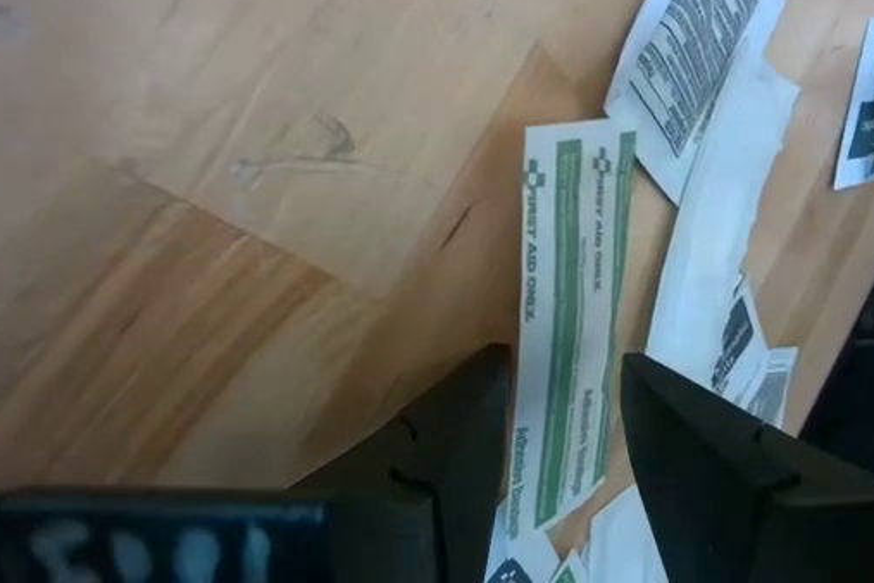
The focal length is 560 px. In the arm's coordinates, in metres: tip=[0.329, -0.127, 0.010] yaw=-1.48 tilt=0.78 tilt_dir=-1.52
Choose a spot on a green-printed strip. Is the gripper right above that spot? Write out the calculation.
Green-printed strip: at (566, 230)
Spot straight below the gripper: (539, 368)
Error right in the image: about 0.007 m
Error up in the image: about 0.028 m
Image right, in the arm's axes = (cos(yaw), sin(yaw)) = (cos(-1.48), sin(-1.48)) = (0.091, -0.996)
Image up, in the arm's axes = (-sin(yaw), cos(yaw)) = (0.996, 0.091)
Move = error right * image right + error up * image up = 0.007 * (0.091, -0.996) + 0.028 * (0.996, 0.091) = (0.029, -0.004) m
Target = tip + move = (0.329, -0.127) + (0.029, -0.004) = (0.358, -0.131) m
Length of the move = sqrt(0.029^2 + (-0.004)^2) = 0.029 m
Lined up (within 0.02 m)? 0.029 >= 0.02, so no
